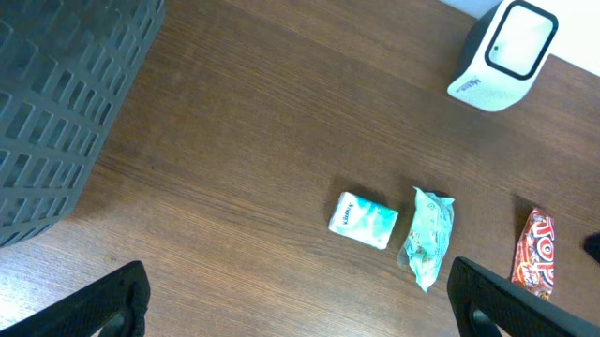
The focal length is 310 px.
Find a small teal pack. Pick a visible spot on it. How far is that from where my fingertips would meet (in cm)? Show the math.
Where the fingertips would meet: pixel (297, 276), depth ≈ 9.5 cm
Small teal pack: pixel (363, 220), depth ≈ 38.4 cm
Ahead = object depth − fingertip depth = 38.4 − 9.5 = 28.9 cm
Right of the fingertips ≈ 7.9 cm
Down from the fingertips ≈ 3.1 cm
Distance = √(ahead² + right² + down²) = √(28.9² + 7.9² + 3.1²) = 30.1 cm
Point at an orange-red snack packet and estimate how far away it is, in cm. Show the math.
Pixel: (534, 256)
Edges: (516, 250), (553, 256)
Apparent size = √((553 − 516)² + (256 − 250)²) = 37 px
Physical size ≈ 5.4 cm
Distance = focal length × physical size / apparent size = 310 × 5.4 / 37 = 45.2 cm
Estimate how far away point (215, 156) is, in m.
0.40
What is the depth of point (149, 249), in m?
0.37
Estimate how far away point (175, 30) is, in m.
0.41
